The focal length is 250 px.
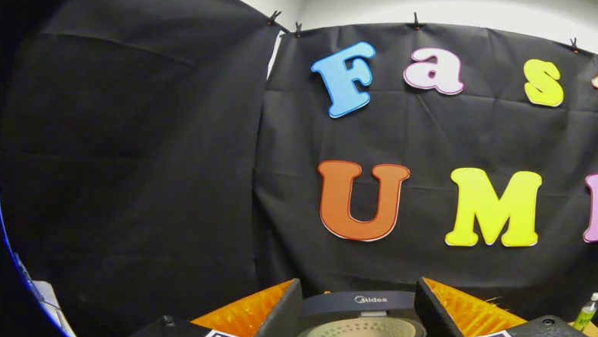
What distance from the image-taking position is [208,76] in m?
0.811

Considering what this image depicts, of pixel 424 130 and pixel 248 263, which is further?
pixel 248 263

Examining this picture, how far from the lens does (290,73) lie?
3.328 ft

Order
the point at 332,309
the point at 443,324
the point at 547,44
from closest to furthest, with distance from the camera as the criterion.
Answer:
the point at 443,324
the point at 332,309
the point at 547,44

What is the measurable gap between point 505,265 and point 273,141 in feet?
3.293

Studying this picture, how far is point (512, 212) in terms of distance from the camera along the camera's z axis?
0.561 metres

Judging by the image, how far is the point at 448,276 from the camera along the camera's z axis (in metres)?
0.624

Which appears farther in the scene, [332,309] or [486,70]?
[486,70]

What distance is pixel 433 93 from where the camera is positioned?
29.58 inches

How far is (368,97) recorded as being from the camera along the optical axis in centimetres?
85.7

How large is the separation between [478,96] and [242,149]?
2.990ft

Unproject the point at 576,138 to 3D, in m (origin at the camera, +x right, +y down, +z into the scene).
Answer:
(0.981, -0.150, 0.436)

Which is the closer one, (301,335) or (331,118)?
(301,335)

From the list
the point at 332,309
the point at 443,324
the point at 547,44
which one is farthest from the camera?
the point at 547,44

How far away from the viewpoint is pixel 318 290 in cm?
81.1

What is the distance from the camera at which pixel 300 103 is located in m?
0.971

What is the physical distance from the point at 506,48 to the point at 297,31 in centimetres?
98.6

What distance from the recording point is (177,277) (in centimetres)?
69.7

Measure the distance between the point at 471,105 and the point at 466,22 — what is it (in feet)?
1.702

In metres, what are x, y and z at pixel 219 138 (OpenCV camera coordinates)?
(-0.299, -0.123, 0.857)

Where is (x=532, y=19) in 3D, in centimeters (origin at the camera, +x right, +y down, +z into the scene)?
(104.7, -90.7, 54.4)

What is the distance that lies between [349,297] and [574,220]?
889mm

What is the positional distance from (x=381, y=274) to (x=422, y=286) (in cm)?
72.3
